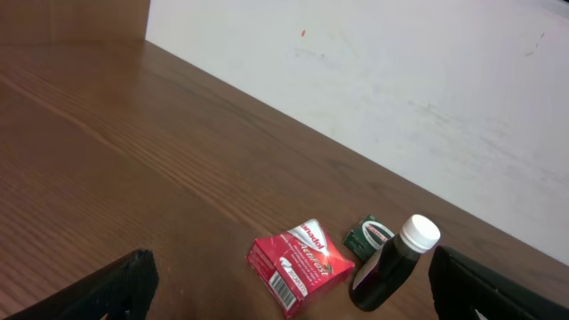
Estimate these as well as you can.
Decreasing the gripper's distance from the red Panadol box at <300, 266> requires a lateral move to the right.
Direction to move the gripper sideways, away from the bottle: left.
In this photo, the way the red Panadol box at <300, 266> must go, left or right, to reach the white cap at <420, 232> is right.
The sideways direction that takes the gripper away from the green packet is left.
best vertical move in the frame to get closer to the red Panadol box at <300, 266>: down
